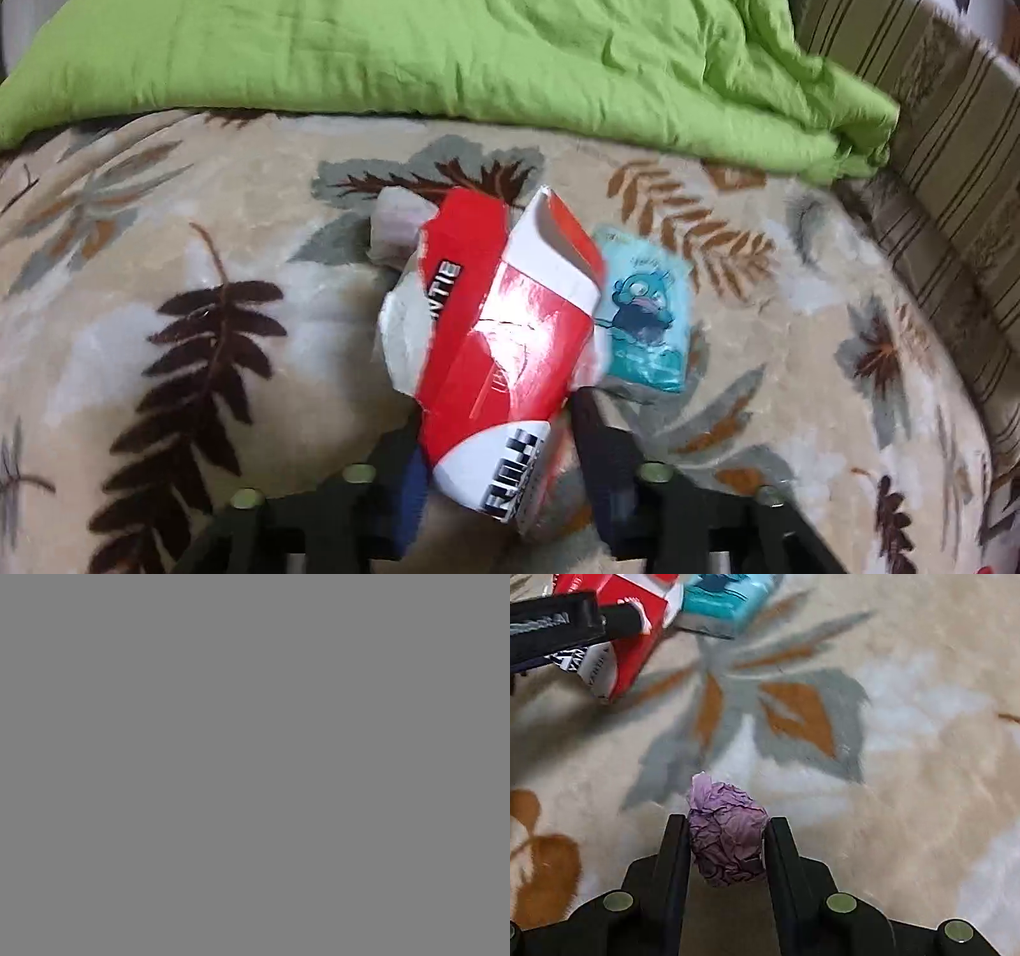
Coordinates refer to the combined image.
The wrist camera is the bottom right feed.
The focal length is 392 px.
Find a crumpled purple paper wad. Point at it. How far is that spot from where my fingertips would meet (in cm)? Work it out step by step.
Where the fingertips would meet: at (727, 833), depth ≈ 12.9 cm
Crumpled purple paper wad: at (728, 837), depth ≈ 10.8 cm
Ahead = object depth - fingertip depth = 10.8 - 12.9 = -2.1 cm
Right of the fingertips ≈ 0.0 cm
Down from the fingertips ≈ -0.5 cm
Distance = √(ahead² + right² + down²) = √((-2.1)² + 0.0² + (-0.5)²) = 2.2 cm
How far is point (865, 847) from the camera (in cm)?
12.3
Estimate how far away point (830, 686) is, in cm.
17.5
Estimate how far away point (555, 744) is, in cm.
21.0
